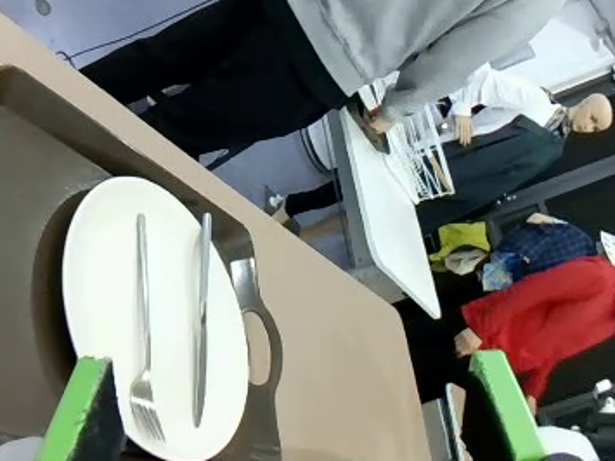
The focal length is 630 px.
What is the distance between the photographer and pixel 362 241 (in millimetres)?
1459

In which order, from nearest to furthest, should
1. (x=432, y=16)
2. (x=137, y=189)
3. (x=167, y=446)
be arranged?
(x=167, y=446) < (x=137, y=189) < (x=432, y=16)

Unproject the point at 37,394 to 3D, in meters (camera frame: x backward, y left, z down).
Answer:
(-0.393, 0.183, 0.114)

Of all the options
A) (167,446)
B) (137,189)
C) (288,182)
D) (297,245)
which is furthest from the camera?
(288,182)

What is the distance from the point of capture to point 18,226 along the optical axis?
426mm

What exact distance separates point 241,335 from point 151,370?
148 mm

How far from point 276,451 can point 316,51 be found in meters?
0.752

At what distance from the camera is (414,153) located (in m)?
2.137

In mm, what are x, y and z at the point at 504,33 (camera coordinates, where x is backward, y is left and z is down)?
(-1086, -368, -359)

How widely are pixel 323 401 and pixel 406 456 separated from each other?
13.33 inches

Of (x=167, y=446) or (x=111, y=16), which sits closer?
(x=167, y=446)

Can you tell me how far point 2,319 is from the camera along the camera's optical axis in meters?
0.386

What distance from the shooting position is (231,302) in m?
0.642

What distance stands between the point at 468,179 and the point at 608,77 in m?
2.251

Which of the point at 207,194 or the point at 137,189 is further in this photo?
the point at 207,194

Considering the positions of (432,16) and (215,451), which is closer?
(215,451)

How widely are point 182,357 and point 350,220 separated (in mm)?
986

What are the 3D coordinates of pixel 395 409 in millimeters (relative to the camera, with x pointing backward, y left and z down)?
(-1101, -160, 324)

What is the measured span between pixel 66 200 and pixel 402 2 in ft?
2.562

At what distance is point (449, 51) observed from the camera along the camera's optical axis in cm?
112.9

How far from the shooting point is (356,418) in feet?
2.986

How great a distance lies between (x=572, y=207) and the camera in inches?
160.76

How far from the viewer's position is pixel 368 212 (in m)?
1.485
